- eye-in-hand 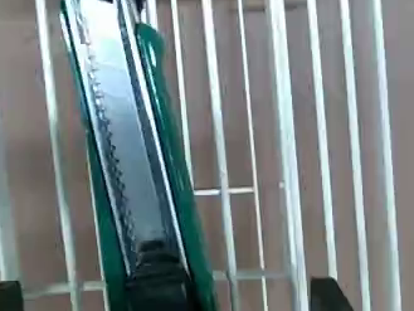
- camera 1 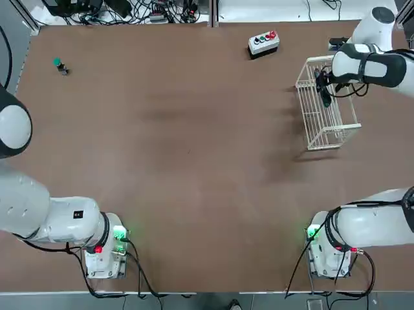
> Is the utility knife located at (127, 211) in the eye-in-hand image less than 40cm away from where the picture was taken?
Yes.
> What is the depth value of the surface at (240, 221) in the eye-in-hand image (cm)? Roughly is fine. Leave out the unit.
32
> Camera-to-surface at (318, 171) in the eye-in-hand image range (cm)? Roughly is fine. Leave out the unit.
32
